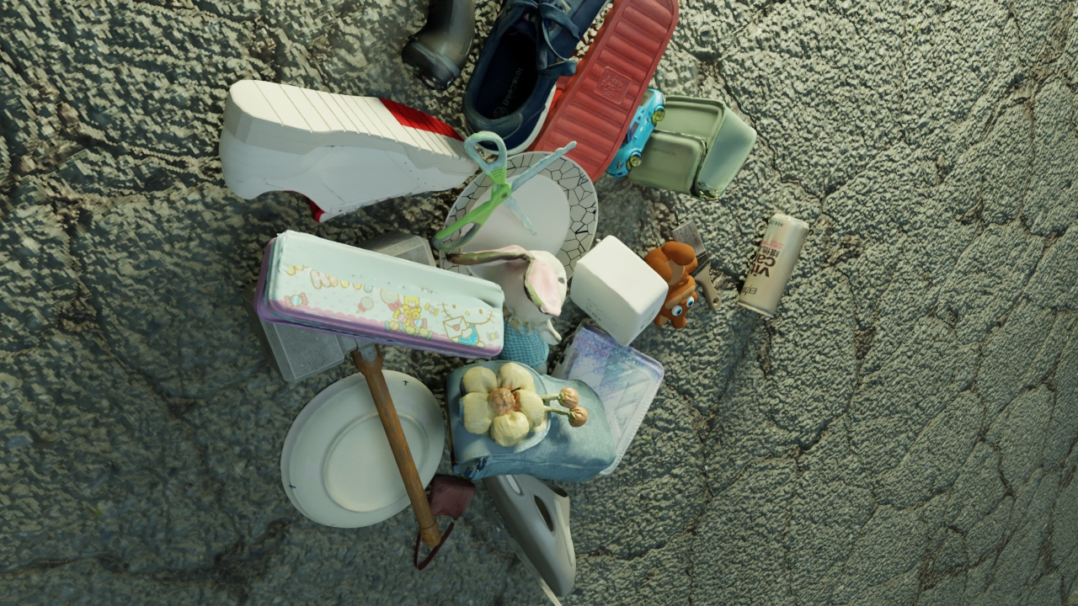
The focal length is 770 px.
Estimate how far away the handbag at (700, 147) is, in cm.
86.3
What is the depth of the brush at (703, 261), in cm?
101.0
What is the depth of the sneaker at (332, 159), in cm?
69.2
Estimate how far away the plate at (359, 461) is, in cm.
81.2
